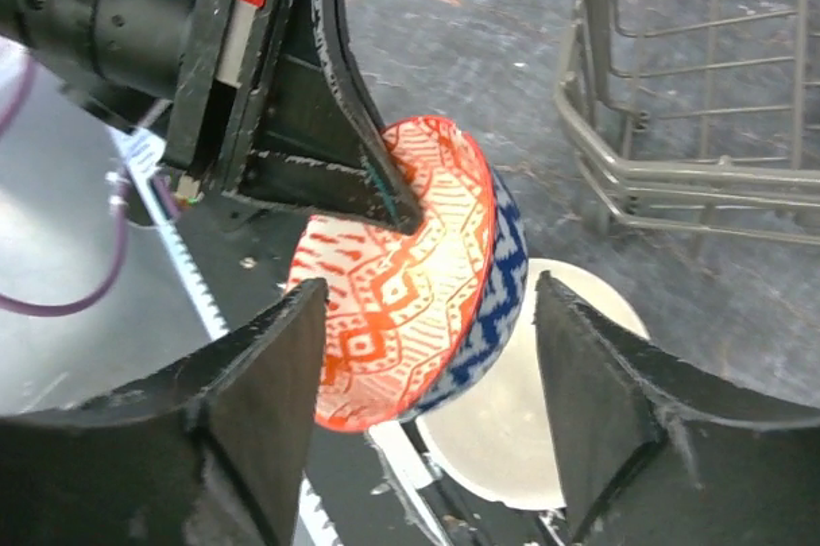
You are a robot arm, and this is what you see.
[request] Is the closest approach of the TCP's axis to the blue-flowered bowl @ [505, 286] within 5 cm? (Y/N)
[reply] Y
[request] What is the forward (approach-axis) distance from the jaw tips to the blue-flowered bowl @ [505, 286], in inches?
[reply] 0.7 in in the pointing direction.
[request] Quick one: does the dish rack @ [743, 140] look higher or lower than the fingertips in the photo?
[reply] In the photo, the dish rack @ [743, 140] appears higher than the fingertips.
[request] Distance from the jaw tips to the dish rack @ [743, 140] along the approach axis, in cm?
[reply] Close to 17.6 cm.
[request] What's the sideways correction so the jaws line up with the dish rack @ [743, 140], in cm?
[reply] It's 18.5 cm to the right.
